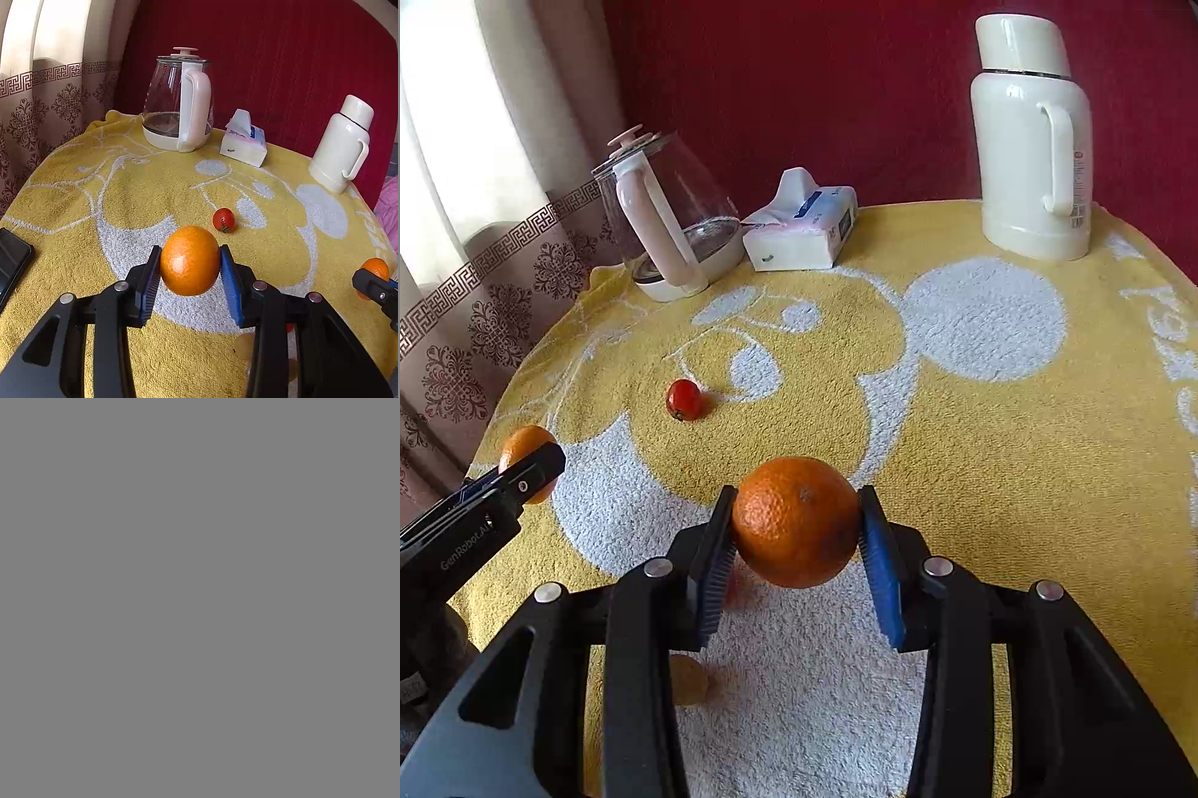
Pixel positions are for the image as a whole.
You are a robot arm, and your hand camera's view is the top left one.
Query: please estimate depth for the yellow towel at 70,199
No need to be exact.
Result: 22 cm
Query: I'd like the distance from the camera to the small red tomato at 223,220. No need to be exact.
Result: 22 cm
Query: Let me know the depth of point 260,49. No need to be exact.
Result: 67 cm
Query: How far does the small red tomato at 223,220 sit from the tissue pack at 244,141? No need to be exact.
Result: 21 cm
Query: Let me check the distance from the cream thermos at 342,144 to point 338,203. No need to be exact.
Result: 14 cm
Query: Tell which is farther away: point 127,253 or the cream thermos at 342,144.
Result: the cream thermos at 342,144
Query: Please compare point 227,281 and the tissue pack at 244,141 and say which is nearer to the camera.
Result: point 227,281
